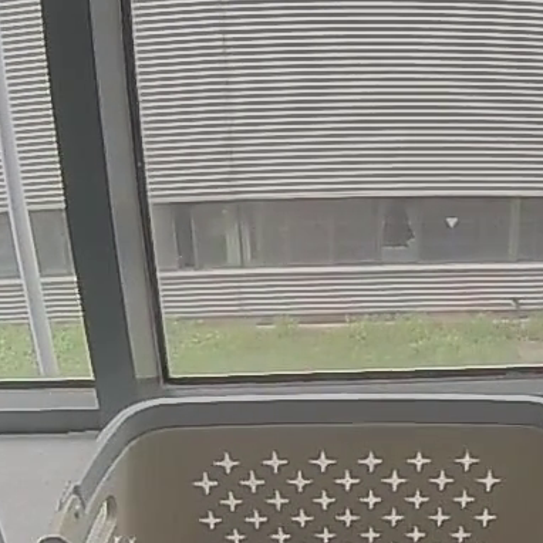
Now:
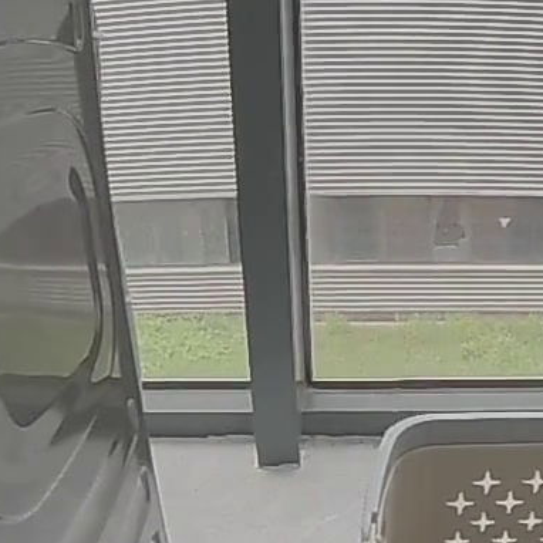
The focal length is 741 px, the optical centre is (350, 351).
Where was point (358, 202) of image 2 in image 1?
[199, 205]
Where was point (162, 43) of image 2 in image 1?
[4, 60]
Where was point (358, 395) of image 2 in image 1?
[211, 391]
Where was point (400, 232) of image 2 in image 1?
[241, 232]
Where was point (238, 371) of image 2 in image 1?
[97, 371]
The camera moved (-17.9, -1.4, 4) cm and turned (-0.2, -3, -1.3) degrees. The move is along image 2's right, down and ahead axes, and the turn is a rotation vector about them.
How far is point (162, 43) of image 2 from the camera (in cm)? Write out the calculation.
Same point in image 1: (4, 60)
Lens distortion: too large to triangulate
Depth ≈ 94.6 cm
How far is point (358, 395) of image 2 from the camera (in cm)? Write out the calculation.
Same point in image 1: (211, 391)
Lens distortion: small
With the camera's turn undone = (211, 391) rotated by (0.2, 3, 1.3) degrees = (250, 385)
Parallax in x = 250 − 358 = -108 px
Pixels from centre = 250 − 350 = -100 px
Depth = (focal length × move right − pixels from centre × move ahead) ÷ parallax = (741 × (-17.9) − (-100) × 4) ÷ (-108) = (-13263.9 − (-400)) ÷ (-108) = -12863.9 ÷ (-108) = 119.1 cm
